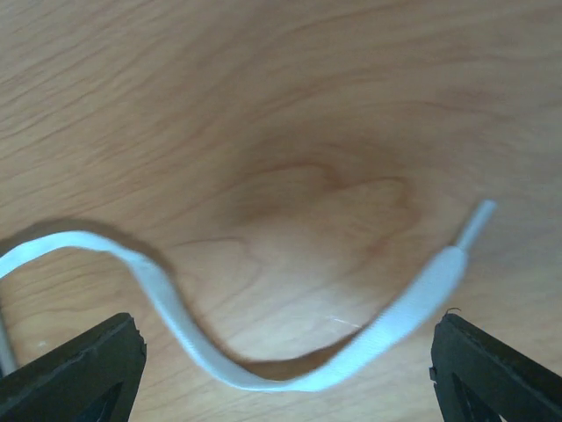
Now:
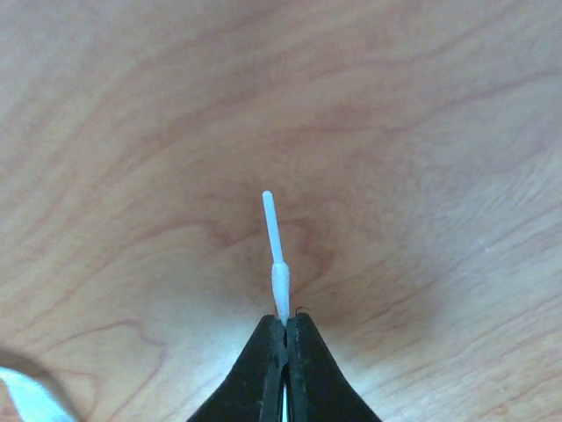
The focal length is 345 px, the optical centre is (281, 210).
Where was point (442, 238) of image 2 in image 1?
[521, 214]
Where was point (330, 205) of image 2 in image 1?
[433, 170]
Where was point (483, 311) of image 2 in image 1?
[543, 283]
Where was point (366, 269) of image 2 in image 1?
[450, 229]
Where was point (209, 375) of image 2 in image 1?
[295, 295]
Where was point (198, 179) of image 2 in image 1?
[326, 130]
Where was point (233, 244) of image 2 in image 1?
[342, 188]
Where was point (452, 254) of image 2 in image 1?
[527, 229]
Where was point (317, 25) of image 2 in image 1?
[457, 19]
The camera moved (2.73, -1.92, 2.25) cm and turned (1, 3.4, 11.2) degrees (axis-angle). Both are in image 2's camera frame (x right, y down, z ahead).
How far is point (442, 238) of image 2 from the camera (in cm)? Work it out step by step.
Same point in image 1: (521, 214)
Lens distortion: small
Without the rotation = (521, 214) rotated by (-1, -3.4, -11.2) degrees = (489, 177)
Disparity in y = 177 − 238 = -61 px
Pixels from centre = 177 − 210 = -33 px
Depth = (focal length × move down − pixels from centre × move ahead) ÷ disparity = (345 × (-1.92) − (-33) × 2.25) ÷ (-61) = (-662.4 − (-74.25)) ÷ (-61) = -588.15 ÷ (-61) = 9.6 cm
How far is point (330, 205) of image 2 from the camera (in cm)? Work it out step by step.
Same point in image 1: (433, 170)
Lens distortion: small
Without the rotation = (433, 170) rotated by (-1, -3.4, -11.2) degrees = (399, 151)
Disparity in x = 399 − 330 = 69 px
Pixels from centre = 399 − 281 = 118 px
Depth = (focal length × move right − pixels from centre × move ahead) ÷ disparity = (345 × 2.73 − 118 × 2.25) ÷ 69 = (941.85 − 265.5) ÷ 69 = 676.35 ÷ 69 = 9.8 cm
